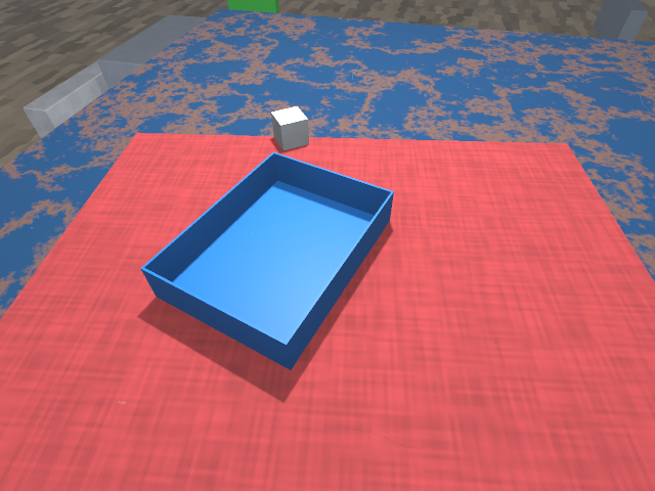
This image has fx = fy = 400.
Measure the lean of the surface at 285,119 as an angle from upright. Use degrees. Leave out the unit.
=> 89
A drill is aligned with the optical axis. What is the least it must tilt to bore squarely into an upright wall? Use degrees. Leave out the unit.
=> 47
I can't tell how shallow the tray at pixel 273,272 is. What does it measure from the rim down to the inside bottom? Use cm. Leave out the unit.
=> 2.9
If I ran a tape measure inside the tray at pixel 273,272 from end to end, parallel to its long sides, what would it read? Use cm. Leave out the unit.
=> 14.3
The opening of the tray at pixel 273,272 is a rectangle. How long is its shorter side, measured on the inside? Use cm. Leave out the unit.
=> 10.6
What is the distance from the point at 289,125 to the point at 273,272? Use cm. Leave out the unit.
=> 16.1
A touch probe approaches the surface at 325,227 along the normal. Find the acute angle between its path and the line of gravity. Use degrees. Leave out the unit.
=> 0
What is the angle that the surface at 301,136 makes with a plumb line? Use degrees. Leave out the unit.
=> 0
